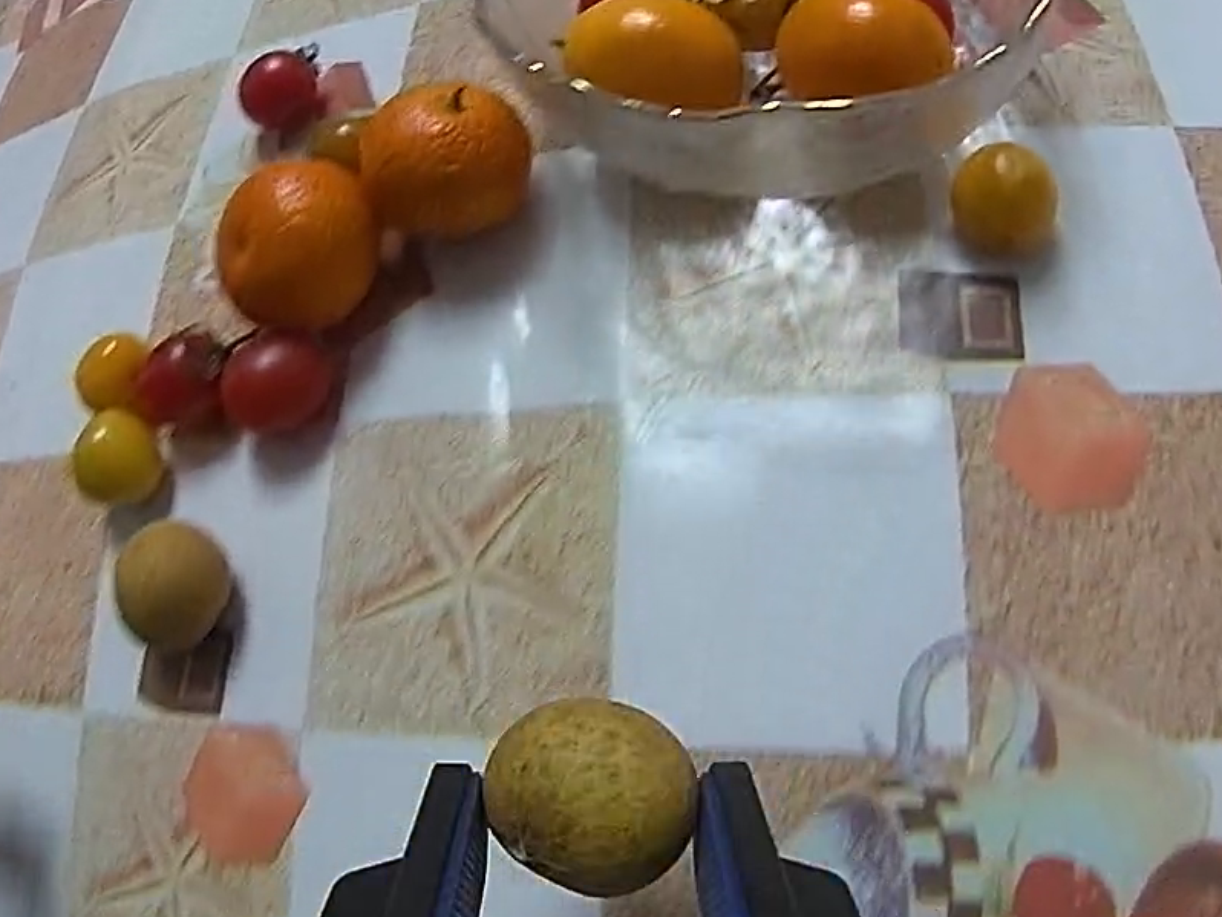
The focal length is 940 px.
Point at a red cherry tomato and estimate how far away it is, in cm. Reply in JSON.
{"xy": [280, 380], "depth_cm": 18.6}
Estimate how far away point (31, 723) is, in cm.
20.0
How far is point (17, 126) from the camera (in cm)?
27.3
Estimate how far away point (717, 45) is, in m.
0.17
